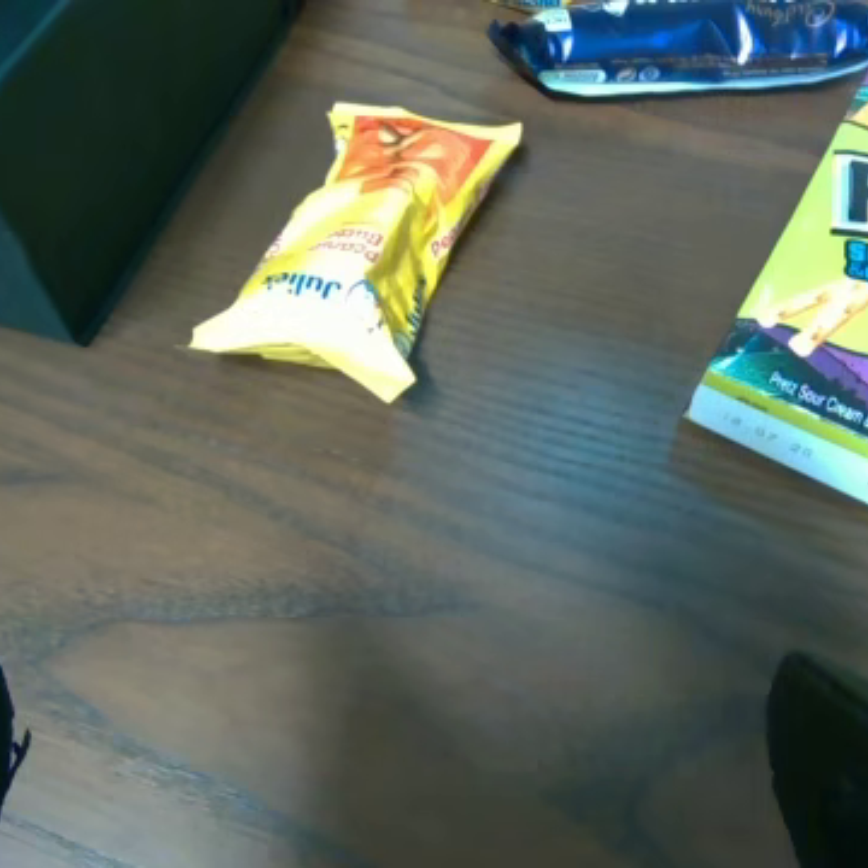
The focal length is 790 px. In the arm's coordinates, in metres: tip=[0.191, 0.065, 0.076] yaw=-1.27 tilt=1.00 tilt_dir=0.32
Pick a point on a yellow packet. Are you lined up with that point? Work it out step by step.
Yellow packet: at (326, 312)
Where the gripper would land if lowered straight down: (387, 809)
Error right in the picture ≈ -0.015 m
Error up in the picture ≈ 0.114 m
Picture right, in the arm's axes = (cos(yaw), sin(yaw)) = (cos(-1.27), sin(-1.27)) = (0.296, -0.955)
Picture up, in the arm's axes = (-sin(yaw), cos(yaw)) = (0.955, 0.296)
Move = error right · picture right + error up · picture up = -0.015 · (0.296, -0.955) + 0.114 · (0.955, 0.296) = (0.104, 0.048) m
New position = tip + move = (0.191, 0.065) + (0.104, 0.048) = (0.295, 0.113) m
Length of the move = √(0.104² + 0.048²) = 0.115 m
Lined up (within 0.02 m)? 0.115 ≥ 0.02, so no
